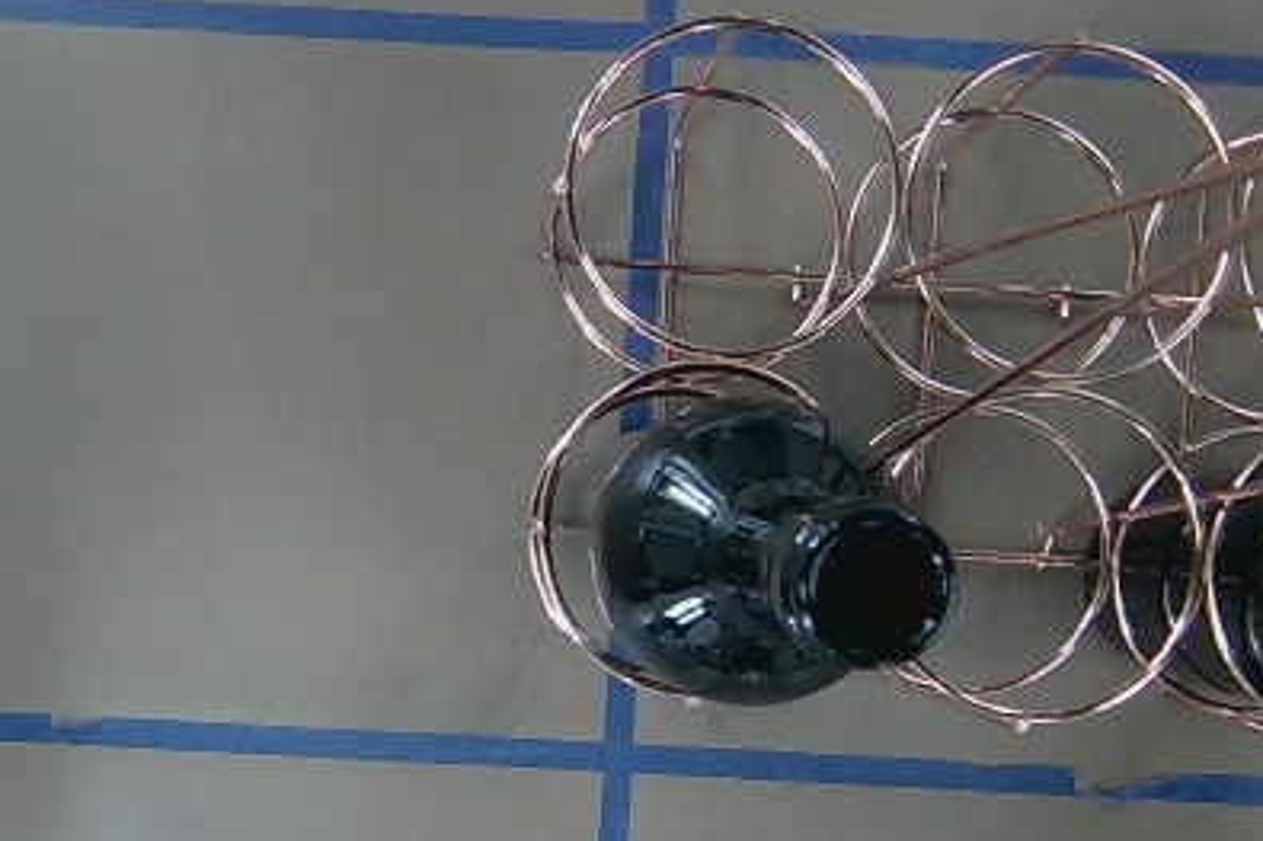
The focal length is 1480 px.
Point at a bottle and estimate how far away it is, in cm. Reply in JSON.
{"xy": [768, 567], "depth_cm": 25.6}
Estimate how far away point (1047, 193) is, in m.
0.486
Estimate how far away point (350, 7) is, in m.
0.485
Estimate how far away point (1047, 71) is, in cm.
48.5
